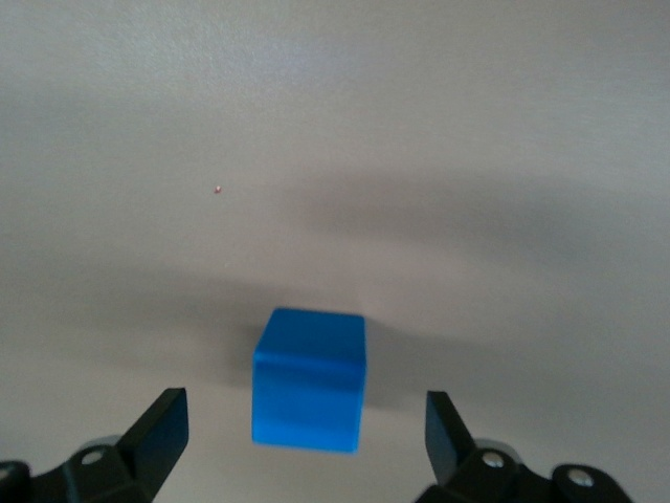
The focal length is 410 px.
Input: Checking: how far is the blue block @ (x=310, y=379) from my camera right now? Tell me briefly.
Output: Along the camera's viewing axis, the blue block @ (x=310, y=379) is 17.6 cm out.
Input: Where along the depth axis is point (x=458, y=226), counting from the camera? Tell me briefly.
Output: The camera sees point (x=458, y=226) at a depth of 20.5 cm.
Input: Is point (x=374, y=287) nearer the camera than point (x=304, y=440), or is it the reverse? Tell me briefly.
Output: Of point (x=374, y=287) and point (x=304, y=440), the shallower in depth is point (x=304, y=440).
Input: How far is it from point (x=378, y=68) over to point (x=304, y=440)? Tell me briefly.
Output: The 3D distance between point (x=378, y=68) and point (x=304, y=440) comes to 17.3 cm.
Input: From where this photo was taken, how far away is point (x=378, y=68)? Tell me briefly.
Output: The estimated depth of point (x=378, y=68) from the camera is 18.4 cm.
